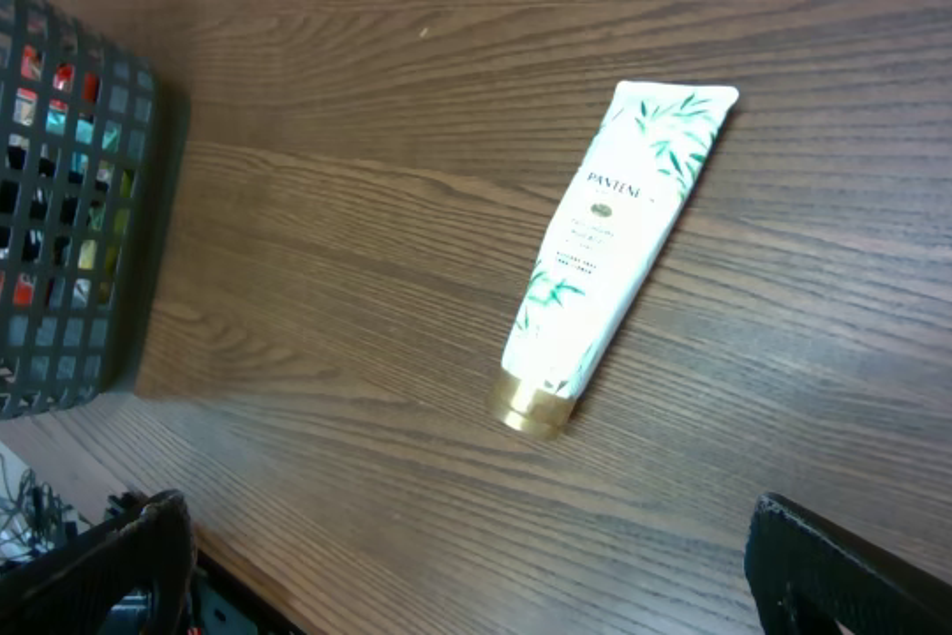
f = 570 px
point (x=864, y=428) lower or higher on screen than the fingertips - Higher.
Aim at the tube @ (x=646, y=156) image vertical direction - Up.
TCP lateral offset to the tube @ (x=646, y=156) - Right: 96 mm.
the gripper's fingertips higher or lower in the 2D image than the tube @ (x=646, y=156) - Lower.
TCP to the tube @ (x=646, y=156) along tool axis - 249 mm.
